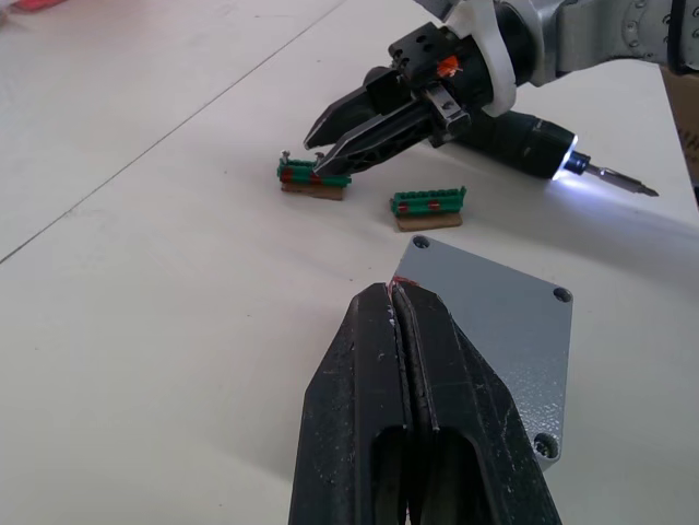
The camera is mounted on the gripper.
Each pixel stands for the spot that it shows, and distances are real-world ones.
The estimated distance from pixel <218, 168> to pixel <422, 126> is 14.4 centimeters.
A straight line from pixel <468, 26> to pixel <367, 88> would be 7.0 centimeters long.
From the lens, pixel <404, 333> is about 7.5 centimeters away.
